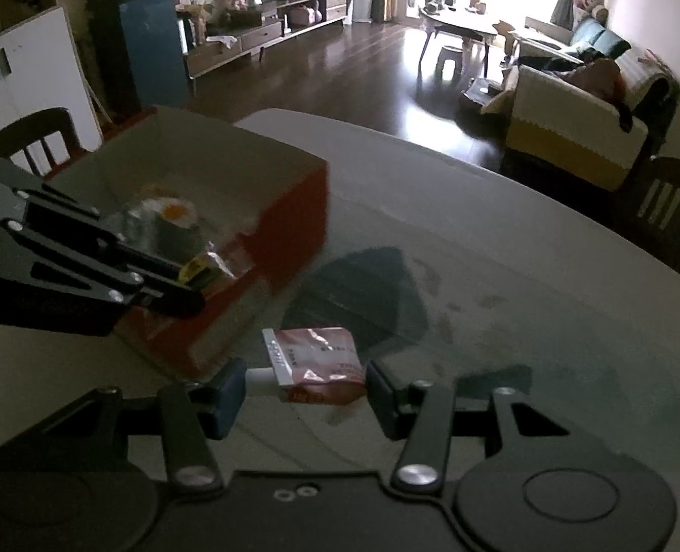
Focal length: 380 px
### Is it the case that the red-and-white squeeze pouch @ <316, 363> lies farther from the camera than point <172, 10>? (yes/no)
No.

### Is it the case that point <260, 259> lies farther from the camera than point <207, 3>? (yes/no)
No.

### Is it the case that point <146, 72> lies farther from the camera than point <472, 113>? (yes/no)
No.

